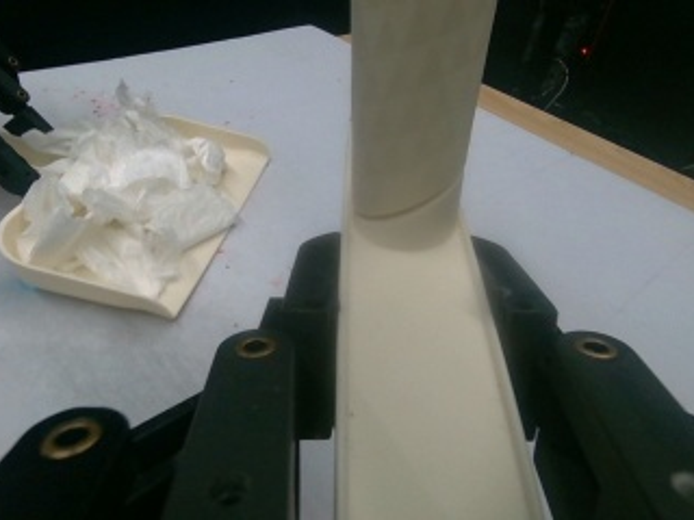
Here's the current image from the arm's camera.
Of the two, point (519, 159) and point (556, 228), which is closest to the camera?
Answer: Point (556, 228)
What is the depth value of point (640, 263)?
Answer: 30.6 centimeters
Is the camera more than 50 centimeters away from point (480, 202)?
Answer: No
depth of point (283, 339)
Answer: 7.2 centimeters
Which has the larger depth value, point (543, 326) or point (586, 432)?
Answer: Point (543, 326)
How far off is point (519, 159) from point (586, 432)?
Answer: 37.7 centimeters
